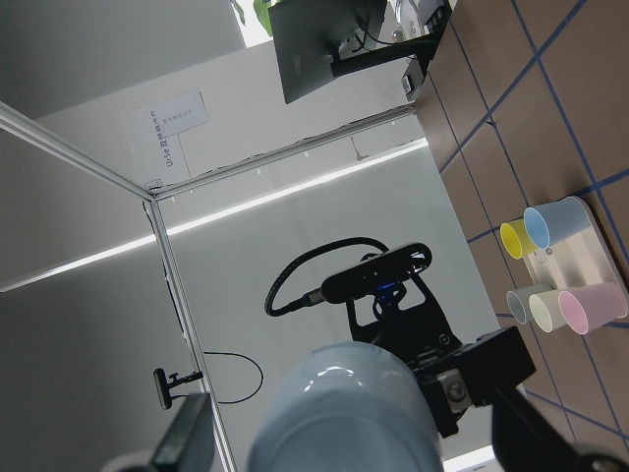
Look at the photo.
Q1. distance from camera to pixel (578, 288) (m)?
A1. Maybe 0.755 m.

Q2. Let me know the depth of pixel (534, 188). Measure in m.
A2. Estimated at 0.914 m.

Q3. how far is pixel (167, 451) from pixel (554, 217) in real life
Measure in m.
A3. My estimate is 0.773 m.

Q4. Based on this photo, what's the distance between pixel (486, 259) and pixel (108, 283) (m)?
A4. It's about 2.091 m.

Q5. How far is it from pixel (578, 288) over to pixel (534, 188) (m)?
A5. The distance is about 0.243 m.

